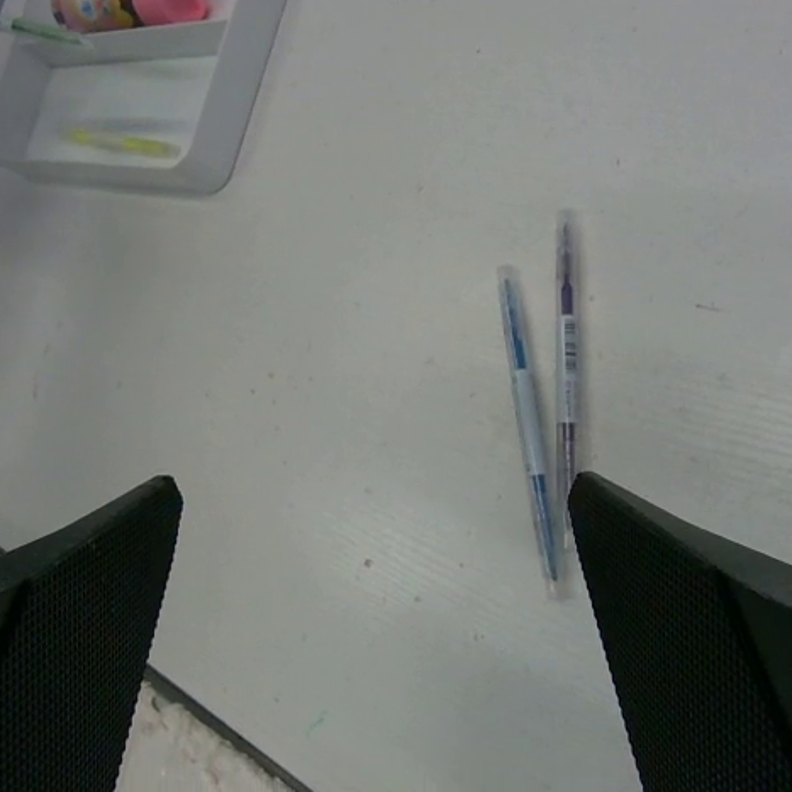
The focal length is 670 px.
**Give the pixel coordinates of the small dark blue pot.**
Not in the image.

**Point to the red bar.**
Not found.

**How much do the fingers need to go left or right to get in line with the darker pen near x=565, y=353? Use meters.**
right 0.082

